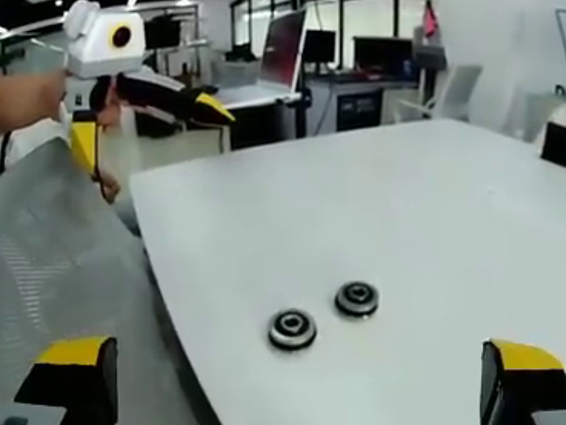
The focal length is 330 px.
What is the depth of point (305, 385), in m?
0.231
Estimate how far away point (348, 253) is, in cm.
40.4
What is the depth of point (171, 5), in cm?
397.2
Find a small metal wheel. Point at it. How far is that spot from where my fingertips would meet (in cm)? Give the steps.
Where the fingertips would meet: pixel (309, 331), depth ≈ 12.5 cm
Small metal wheel: pixel (291, 327), depth ≈ 26.8 cm
Ahead = object depth − fingertip depth = 26.8 − 12.5 = 14.3 cm
Right of the fingertips ≈ -1.2 cm
Down from the fingertips ≈ 6.5 cm
Straight-line distance = √(ahead² + right² + down²) = √(14.3² + (-1.2)² + 6.5²) = 15.8 cm
